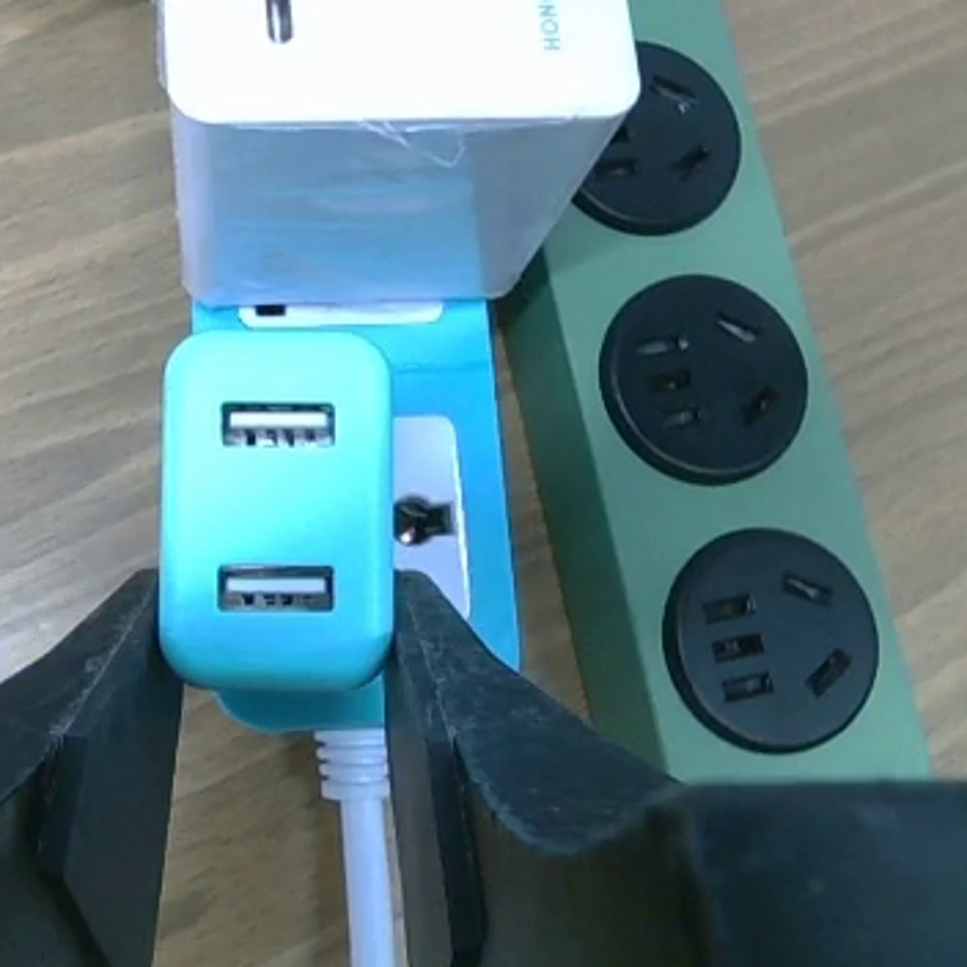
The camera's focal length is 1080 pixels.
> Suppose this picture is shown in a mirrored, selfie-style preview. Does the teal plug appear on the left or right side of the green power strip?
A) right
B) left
A
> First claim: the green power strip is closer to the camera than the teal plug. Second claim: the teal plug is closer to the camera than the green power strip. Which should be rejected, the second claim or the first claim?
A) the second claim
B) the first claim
B
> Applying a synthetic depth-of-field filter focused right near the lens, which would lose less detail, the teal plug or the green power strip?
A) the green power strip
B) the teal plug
B
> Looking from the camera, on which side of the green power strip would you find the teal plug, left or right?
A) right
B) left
B
